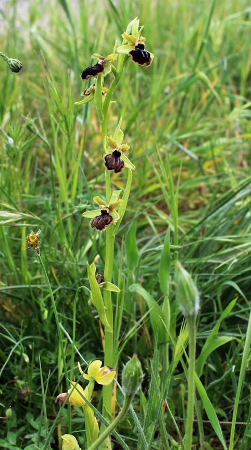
Q: How far should the jaws open to grab the green seed pod at [186, 292] (centimeters)? No need to be exact.
A: 1 centimetre
Q: What is the longest measurement of the small yellow flower at [99, 373] (centimeters)? No need to be exact.
A: 2 centimetres
Q: Distance of the green stem at [109, 266] from the lens (centimeters)? No need to be exact.
A: 37 centimetres
Q: Camera-to-green seed pod at [186, 292] range (centimeters)? No need to be exact.
A: 29 centimetres
